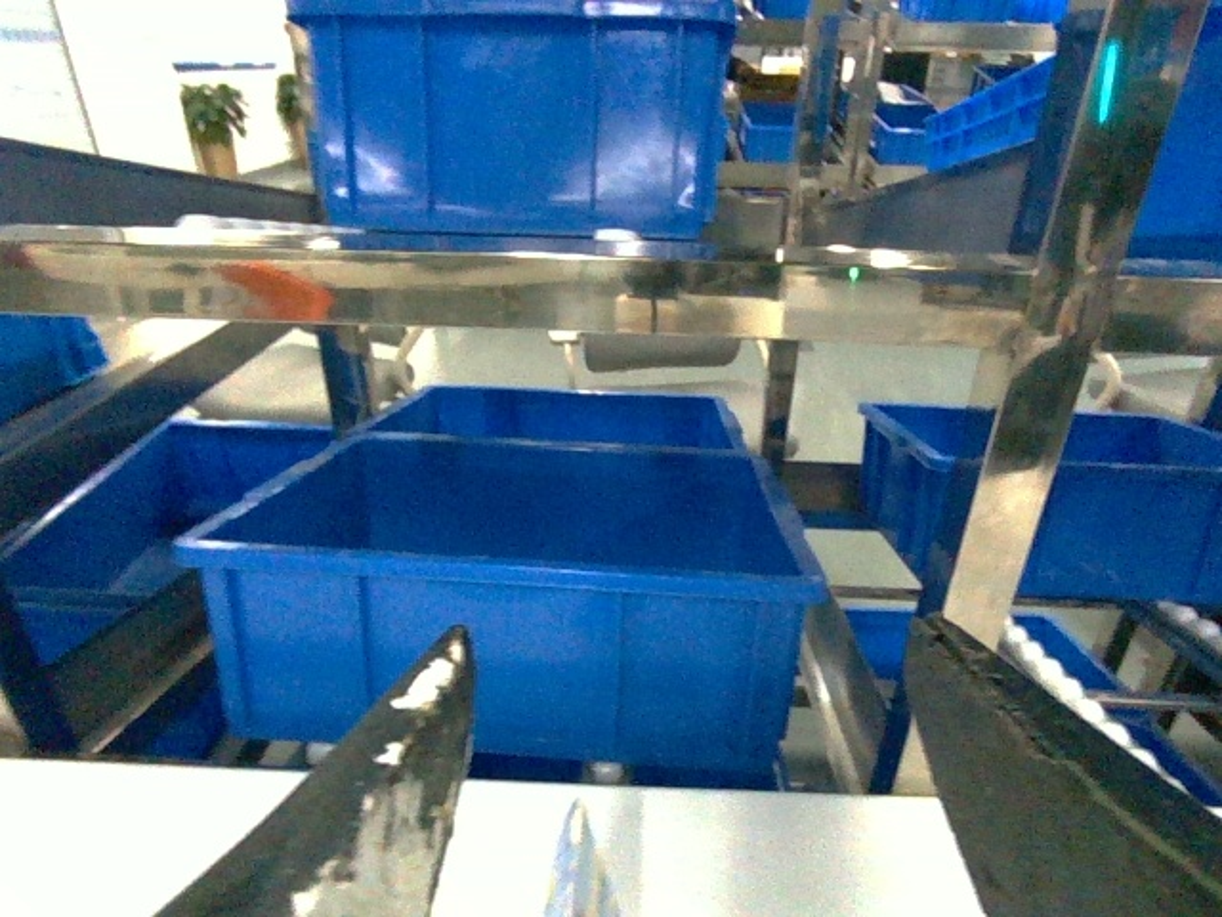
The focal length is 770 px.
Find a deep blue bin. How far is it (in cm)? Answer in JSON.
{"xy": [478, 115], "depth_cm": 58.8}
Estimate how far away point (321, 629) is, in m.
0.548
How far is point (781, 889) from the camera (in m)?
0.453
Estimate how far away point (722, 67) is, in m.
0.571
